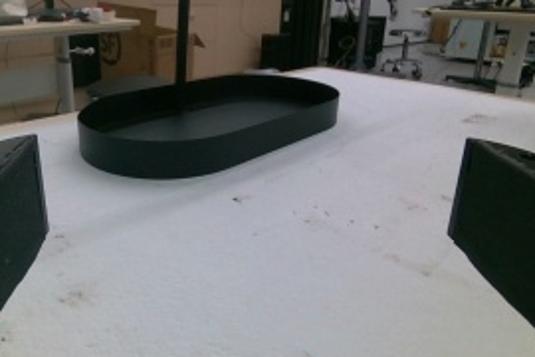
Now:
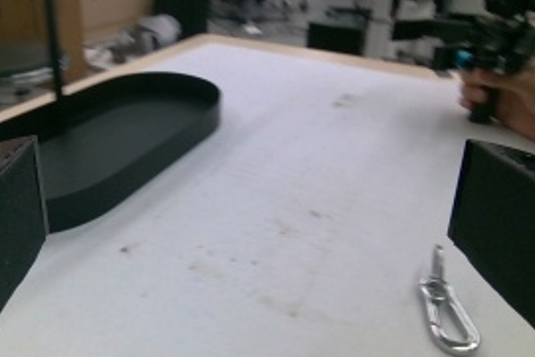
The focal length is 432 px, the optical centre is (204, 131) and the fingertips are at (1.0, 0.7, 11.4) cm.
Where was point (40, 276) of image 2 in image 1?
[152, 207]
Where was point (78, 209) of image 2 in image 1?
[190, 163]
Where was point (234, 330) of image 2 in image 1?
[356, 275]
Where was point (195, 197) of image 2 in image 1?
[310, 171]
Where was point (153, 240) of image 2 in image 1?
[265, 196]
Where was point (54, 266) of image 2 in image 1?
[166, 201]
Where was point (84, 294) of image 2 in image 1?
[194, 225]
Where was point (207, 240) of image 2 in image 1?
[323, 203]
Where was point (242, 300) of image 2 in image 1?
[365, 253]
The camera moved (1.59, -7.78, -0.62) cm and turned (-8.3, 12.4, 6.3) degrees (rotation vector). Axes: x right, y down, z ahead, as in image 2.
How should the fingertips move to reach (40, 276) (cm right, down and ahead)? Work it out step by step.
Match in image 1: (152, 207)
Lens distortion: small
Corrected for the turn = (152, 207) rotated by (8.3, -12.4, -6.3) degrees = (60, 156)
Disparity in y = 156 - 276 = -120 px
Pixels from centre = 156 - 131 = 25 px
Depth = (focal length · move down - pixels from centre · move ahead) / disparity = (432 · (-7.78) - 25 · (-0.62)) / (-120) = (-3360.96 - (-15.5)) / (-120) = -3345.46 / (-120) = 27.9 cm
Right of the camera = (x - centre x) · depth / focal length = (40 - 204) · 27.9 / 432 = -10.6 cm
Down from the camera = (y - centre y) · depth / focal length = (276 - 131) · 27.9 / 432 = 9.4 cm
Offset = (right, down, depth) - fingertips = (-10.6, 9.4, 27.9) - (1.0, 0.7, 11.4) = (-11.6, 8.7, 16.5) cm
Is that point where the fingertips would close? no
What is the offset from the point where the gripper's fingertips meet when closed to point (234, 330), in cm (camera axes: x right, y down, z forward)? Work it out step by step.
Match in image 1: (356, 275)
Lens distortion: small
Corrected for the turn = (356, 275) rotated by (8.3, -12.4, -6.3) degrees = (264, 192)
Disparity in y = 192 - 330 = -138 px
Pixels from centre = 192 - 131 = 61 px
Depth = (focal length · move down - pixels from centre · move ahead) / disparity = (432 · (-7.78) - 61 · (-0.62)) / (-138) = (-3360.96 - (-37.82)) / (-138) = -3323.14 / (-138) = 24.1 cm
Right of the camera = (x - centre x) · depth / focal length = (234 - 204) · 24.1 / 432 = 1.7 cm
Down from the camera = (y - centre y) · depth / focal length = (330 - 131) · 24.1 / 432 = 11.1 cm
Offset = (right, down, depth) - fingertips = (1.7, 11.1, 24.1) - (1.0, 0.7, 11.4) = (0.7, 10.4, 12.7) cm
Is that point where the fingertips would close? no
